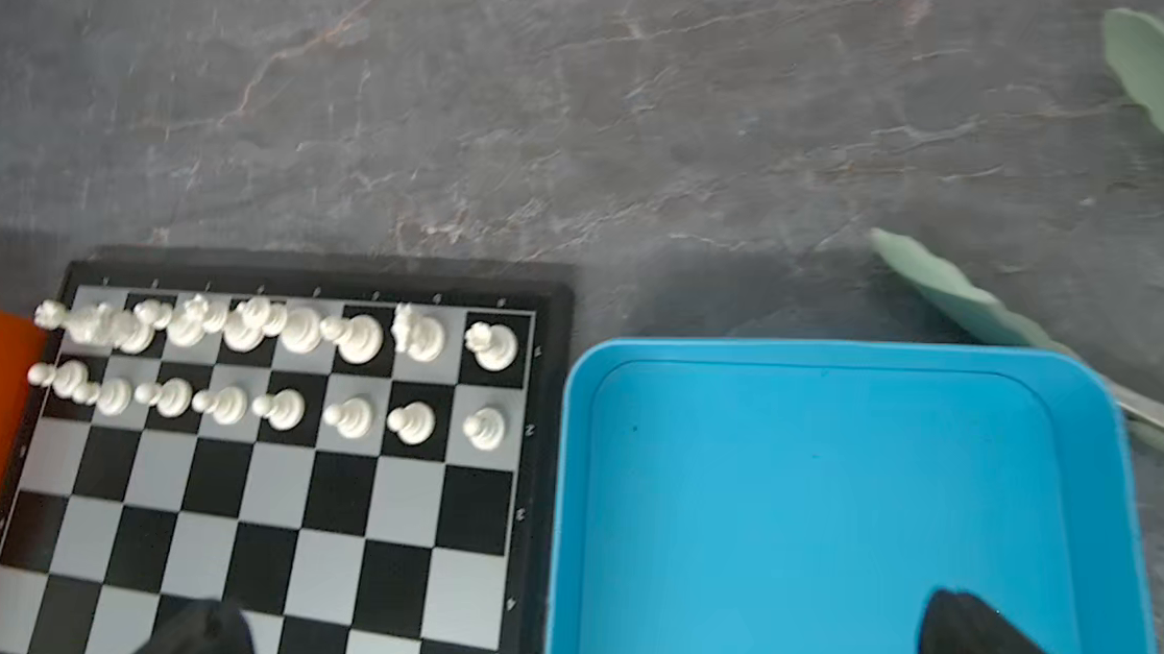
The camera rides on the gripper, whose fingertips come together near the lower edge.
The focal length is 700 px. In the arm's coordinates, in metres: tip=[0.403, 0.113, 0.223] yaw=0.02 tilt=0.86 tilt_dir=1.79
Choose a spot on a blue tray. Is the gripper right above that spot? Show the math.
Blue tray: at (787, 484)
Where the gripper would land: (694, 558)
Offset right in the image ≈ 0.039 m
Offset up in the image ≈ 0.025 m
Image right, in the arm's axes = (cos(yaw), sin(yaw)) = (cos(0.02), sin(0.02)) = (1.000, 0.020)
Image up, in the arm's axes = (-sin(yaw), cos(yaw)) = (-0.020, 1.000)
Move = offset right × image right + offset up × image up = 0.039 × (1.000, 0.020) + 0.025 × (-0.020, 1.000) = (0.038, 0.026) m
Target = tip + move = (0.403, 0.113) + (0.038, 0.026) = (0.441, 0.139) m
Distance to move = √(0.038² + 0.026²) = 0.046 m
Lined up (within 0.02 m)? 0.046 ≥ 0.02, so no
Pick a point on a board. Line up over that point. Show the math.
Board: at (370, 545)
Where the gripper would land: (694, 558)
Offset right in the image ≈ -0.135 m
Offset up in the image ≈ 0.006 m
Image right, in the arm's axes = (cos(yaw), sin(yaw)) = (cos(0.02), sin(0.02)) = (1.000, 0.020)
Image up, in the arm's axes = (-sin(yaw), cos(yaw)) = (-0.020, 1.000)
Move = offset right × image right + offset up × image up = -0.135 × (1.000, 0.020) + 0.006 × (-0.020, 1.000) = (-0.135, 0.003) m
Target = tip + move = (0.403, 0.113) + (-0.135, 0.003) = (0.268, 0.116) m
Distance to move = √((-0.135)² + 0.003²) = 0.135 m
Lined up before the move (within 0.02 m)? 0.135 ≥ 0.02, so no
